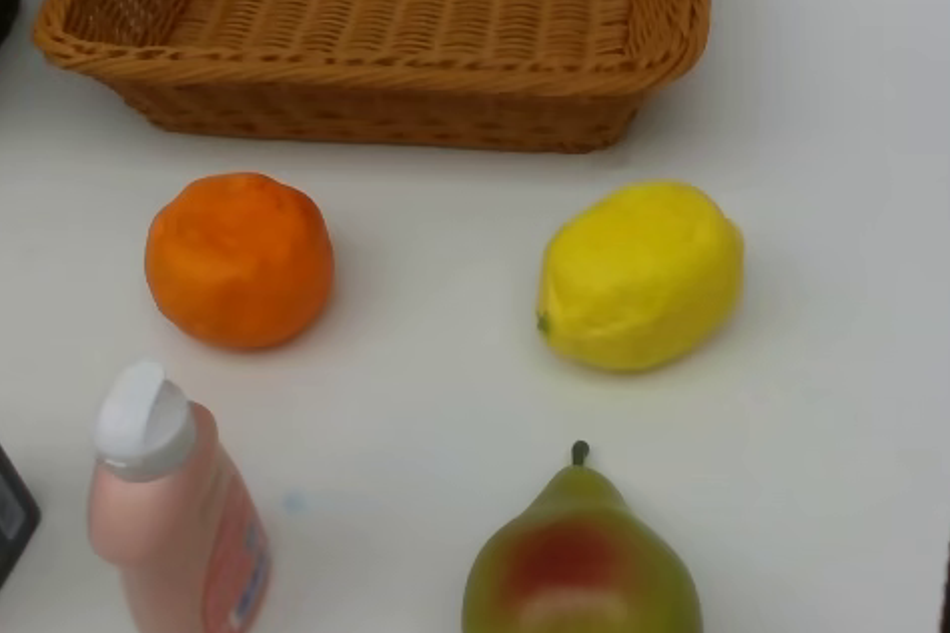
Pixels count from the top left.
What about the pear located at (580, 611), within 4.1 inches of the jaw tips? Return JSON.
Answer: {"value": false}
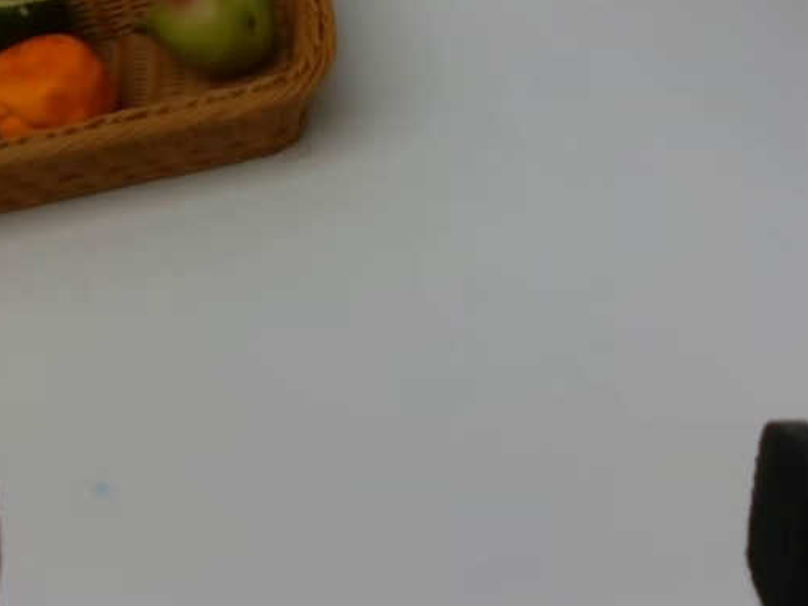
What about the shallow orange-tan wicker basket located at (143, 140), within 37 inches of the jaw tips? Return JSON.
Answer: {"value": true}
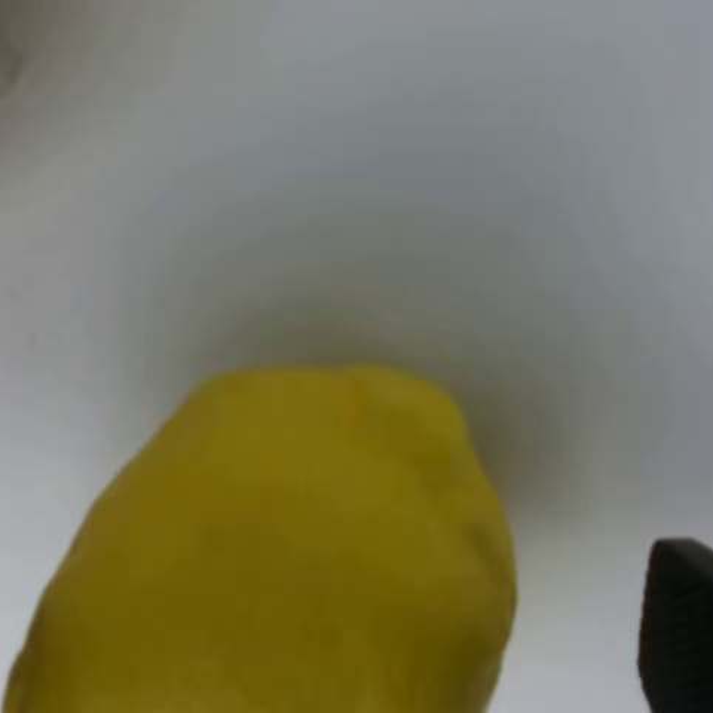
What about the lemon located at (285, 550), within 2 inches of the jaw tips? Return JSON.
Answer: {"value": true}
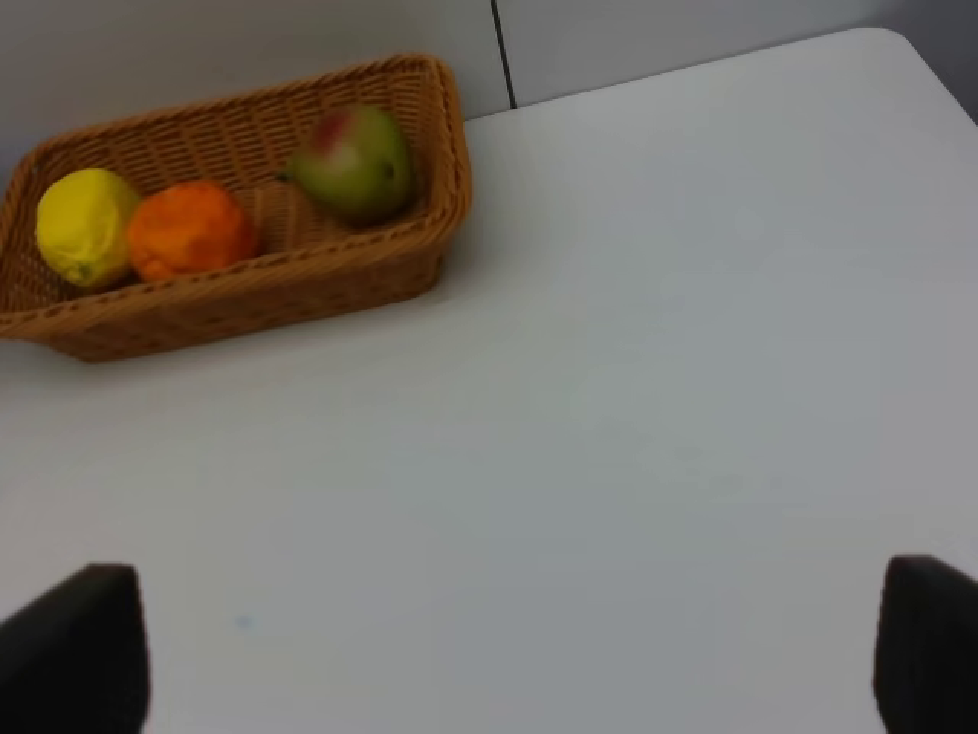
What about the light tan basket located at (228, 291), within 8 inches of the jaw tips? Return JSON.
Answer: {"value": false}
